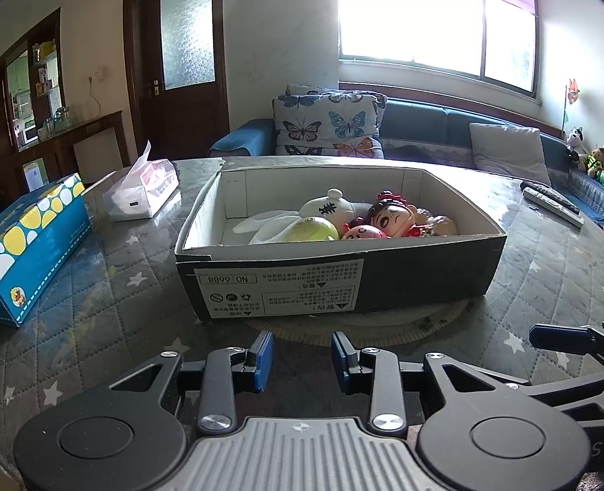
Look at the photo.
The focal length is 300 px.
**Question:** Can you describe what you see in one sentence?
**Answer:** An open box of small toys sits on a table covered with a grey, star-patterned quilted cloth, with a tissue pack and a blue box to the left and a blue sofa under a window behind it.

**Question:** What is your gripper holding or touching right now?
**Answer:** The gripper isn't holding anything; its jaws are open and empty.

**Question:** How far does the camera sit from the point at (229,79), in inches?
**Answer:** 70.2 inches

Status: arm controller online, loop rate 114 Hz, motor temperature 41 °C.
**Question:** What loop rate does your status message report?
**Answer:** 114 Hz

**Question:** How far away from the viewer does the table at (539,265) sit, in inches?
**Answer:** 11.5 inches

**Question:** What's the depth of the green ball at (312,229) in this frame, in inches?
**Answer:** 10.3 inches

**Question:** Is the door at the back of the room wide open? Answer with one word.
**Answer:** No

